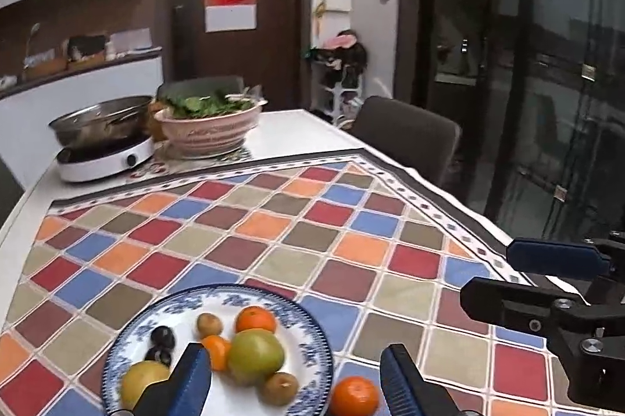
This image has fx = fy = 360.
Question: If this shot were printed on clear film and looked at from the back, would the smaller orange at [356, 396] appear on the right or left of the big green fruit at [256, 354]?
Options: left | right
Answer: left

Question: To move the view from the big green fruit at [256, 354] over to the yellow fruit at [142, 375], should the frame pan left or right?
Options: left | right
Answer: left

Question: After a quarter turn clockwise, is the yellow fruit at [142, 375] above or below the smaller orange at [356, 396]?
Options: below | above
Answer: above

